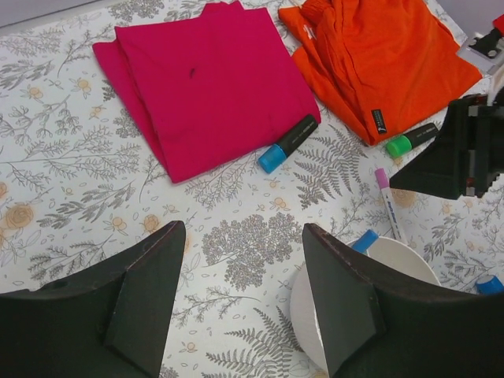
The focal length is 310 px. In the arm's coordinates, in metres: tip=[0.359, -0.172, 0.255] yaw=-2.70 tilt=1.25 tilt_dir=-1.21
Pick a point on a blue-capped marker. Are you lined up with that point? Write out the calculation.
Blue-capped marker: at (277, 153)
Where the gripper would land if lowered straight down: (200, 275)
Error right in the picture ≈ 0.092 m
Error up in the picture ≈ 0.158 m
Picture right, in the arm's axes = (cos(yaw), sin(yaw)) = (cos(-2.70), sin(-2.70)) = (-0.904, -0.427)
Picture up, in the arm's axes = (-sin(yaw), cos(yaw)) = (0.427, -0.904)
Move = error right * picture right + error up * picture up = 0.092 * (-0.904, -0.427) + 0.158 * (0.427, -0.904) = (-0.016, -0.182) m
New position = tip + move = (0.359, -0.172) + (-0.016, -0.182) = (0.343, -0.354) m
Length of the move = sqrt((-0.016)^2 + (-0.182)^2) = 0.183 m
Lined up (within 0.02 m)? 0.183 >= 0.02, so no
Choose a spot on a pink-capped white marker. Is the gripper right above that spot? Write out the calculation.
Pink-capped white marker: at (398, 231)
Where the gripper would land if lowered straight down: (200, 275)
Error right in the picture ≈ 0.271 m
Error up in the picture ≈ 0.065 m
Picture right, in the arm's axes = (cos(yaw), sin(yaw)) = (cos(-2.70), sin(-2.70)) = (-0.904, -0.427)
Picture up, in the arm's axes = (-sin(yaw), cos(yaw)) = (0.427, -0.904)
Move = error right * picture right + error up * picture up = 0.271 * (-0.904, -0.427) + 0.065 * (0.427, -0.904) = (-0.217, -0.174) m
New position = tip + move = (0.359, -0.172) + (-0.217, -0.174) = (0.142, -0.346) m
Length of the move = sqrt((-0.217)^2 + (-0.174)^2) = 0.278 m
Lined up (within 0.02 m)? 0.278 >= 0.02, so no
